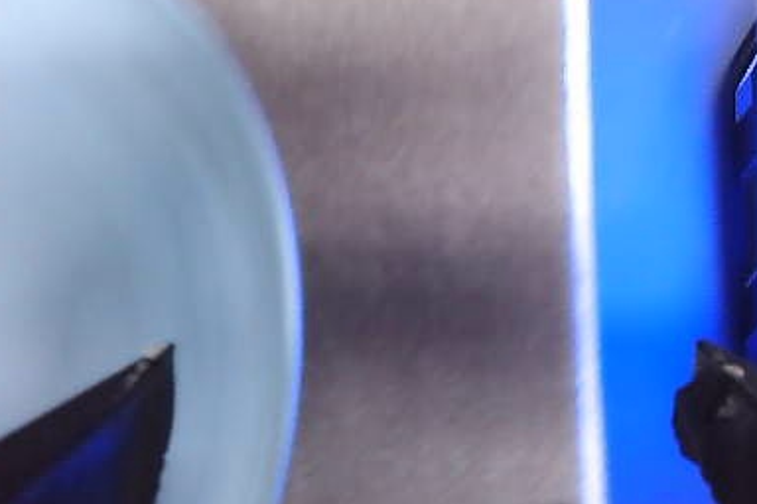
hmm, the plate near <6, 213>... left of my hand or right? Left
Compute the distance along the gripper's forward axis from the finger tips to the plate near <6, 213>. 9.0 centimetres
